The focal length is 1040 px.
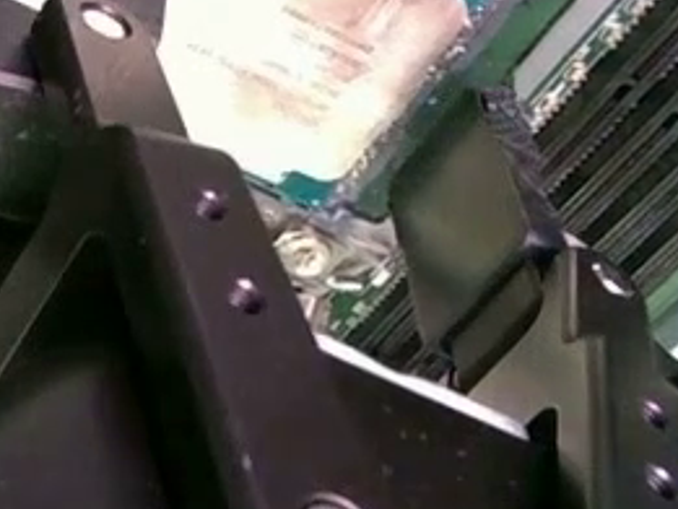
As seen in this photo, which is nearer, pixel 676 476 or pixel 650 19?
pixel 676 476

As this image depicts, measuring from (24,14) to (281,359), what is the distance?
0.193ft

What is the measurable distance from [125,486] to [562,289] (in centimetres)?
6.2

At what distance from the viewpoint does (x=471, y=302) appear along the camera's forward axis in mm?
129

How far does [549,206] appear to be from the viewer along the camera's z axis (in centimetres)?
13.0

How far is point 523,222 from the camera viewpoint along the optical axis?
0.125 meters

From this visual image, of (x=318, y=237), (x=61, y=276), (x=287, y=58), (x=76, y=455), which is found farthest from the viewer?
(x=318, y=237)

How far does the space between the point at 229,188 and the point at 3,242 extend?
0.115ft

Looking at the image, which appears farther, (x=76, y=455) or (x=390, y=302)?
(x=390, y=302)

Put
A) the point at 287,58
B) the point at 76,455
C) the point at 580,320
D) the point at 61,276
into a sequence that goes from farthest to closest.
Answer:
1. the point at 287,58
2. the point at 580,320
3. the point at 61,276
4. the point at 76,455

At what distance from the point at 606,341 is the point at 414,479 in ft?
0.110

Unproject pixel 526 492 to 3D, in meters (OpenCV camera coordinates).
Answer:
(0.015, 0.020, 0.092)

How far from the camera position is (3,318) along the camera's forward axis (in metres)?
0.099

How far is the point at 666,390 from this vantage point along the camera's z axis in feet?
0.352

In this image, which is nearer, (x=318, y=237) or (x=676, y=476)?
(x=676, y=476)

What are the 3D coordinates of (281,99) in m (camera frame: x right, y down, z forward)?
(-0.009, -0.023, 0.155)

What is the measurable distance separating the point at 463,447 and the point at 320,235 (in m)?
0.089

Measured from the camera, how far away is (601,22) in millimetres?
157

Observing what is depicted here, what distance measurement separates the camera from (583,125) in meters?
0.170

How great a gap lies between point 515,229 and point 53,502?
7.5cm

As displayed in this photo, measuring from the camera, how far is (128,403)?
74mm

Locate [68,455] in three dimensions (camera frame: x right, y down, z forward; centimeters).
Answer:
(-1.8, 1.3, 6.8)

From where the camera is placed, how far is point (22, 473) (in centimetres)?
6.5
